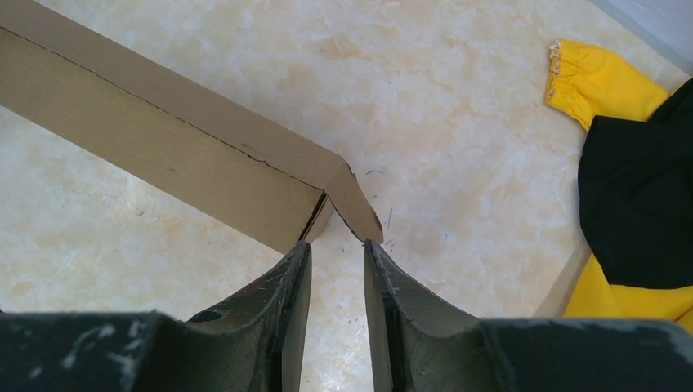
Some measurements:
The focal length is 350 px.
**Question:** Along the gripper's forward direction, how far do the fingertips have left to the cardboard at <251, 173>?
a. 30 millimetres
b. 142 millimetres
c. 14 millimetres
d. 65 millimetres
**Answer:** d

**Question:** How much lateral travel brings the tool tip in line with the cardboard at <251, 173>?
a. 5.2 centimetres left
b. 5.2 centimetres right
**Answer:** a

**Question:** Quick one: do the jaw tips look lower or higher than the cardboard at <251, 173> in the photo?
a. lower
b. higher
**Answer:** a

